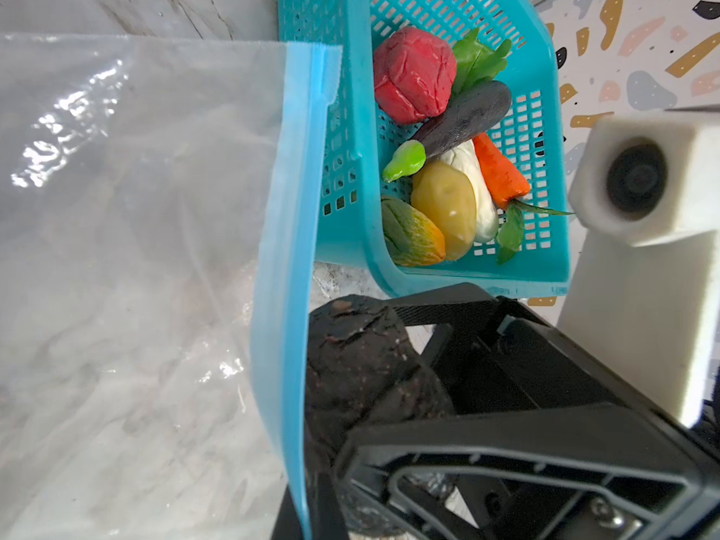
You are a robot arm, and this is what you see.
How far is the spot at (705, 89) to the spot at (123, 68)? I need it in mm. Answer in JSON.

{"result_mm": 651}

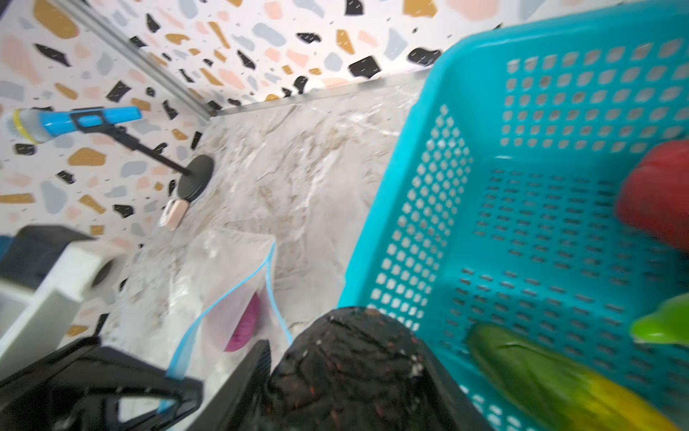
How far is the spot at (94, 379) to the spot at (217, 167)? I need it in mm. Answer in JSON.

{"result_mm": 466}

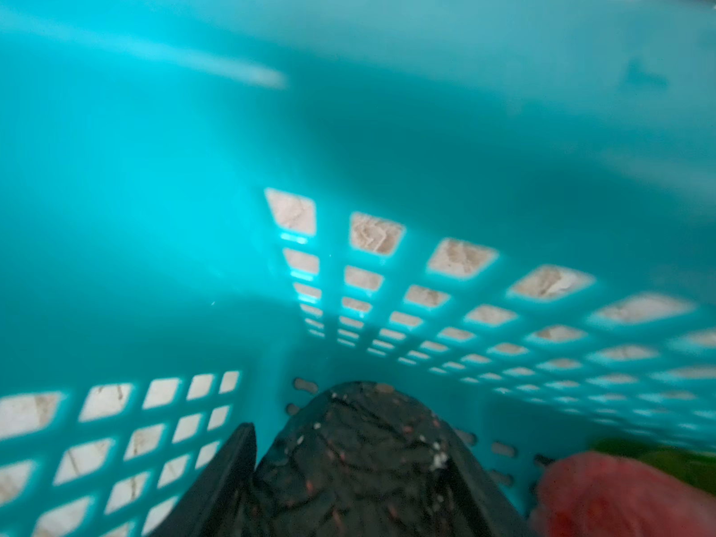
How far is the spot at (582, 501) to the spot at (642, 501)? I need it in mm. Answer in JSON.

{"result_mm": 13}

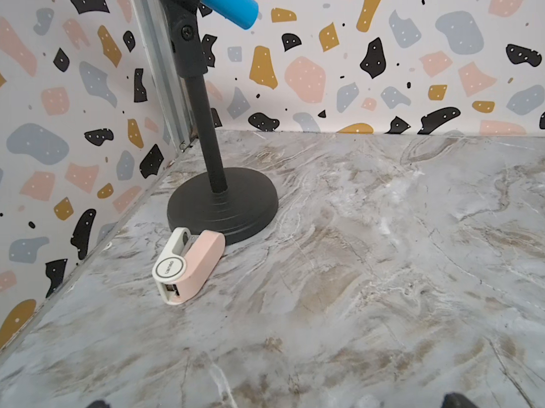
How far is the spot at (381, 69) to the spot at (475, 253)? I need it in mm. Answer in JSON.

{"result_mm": 276}

